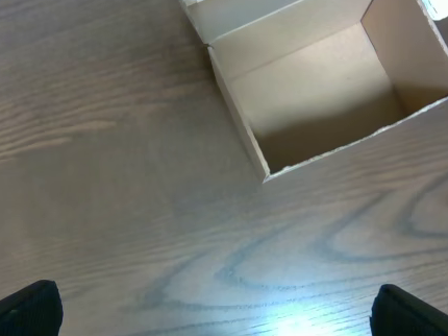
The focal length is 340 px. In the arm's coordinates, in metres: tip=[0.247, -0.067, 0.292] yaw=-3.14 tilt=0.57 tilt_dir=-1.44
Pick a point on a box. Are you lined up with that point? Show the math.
Box: at (332, 61)
Going straight down, the gripper lands at: (233, 238)
Offset right in the image ≈ 0.117 m
Offset up in the image ≈ 0.211 m
Image right, in the arm's axes = (cos(yaw), sin(yaw)) = (cos(-3.14), sin(-3.14)) = (-1.000, -0.002)
Image up, in the arm's axes = (-sin(yaw), cos(yaw)) = (0.002, -1.000)
Move = offset right × image right + offset up × image up = 0.117 × (-1.000, -0.002) + 0.211 × (0.002, -1.000) = (-0.117, -0.211) m
Goal = tip + move = (0.247, -0.067) + (-0.117, -0.211) = (0.130, -0.278) m
Length of the move = √((-0.117)² + (-0.211)²) = 0.241 m
Lined up (within 0.02 m)? 0.241 ≥ 0.02, so no
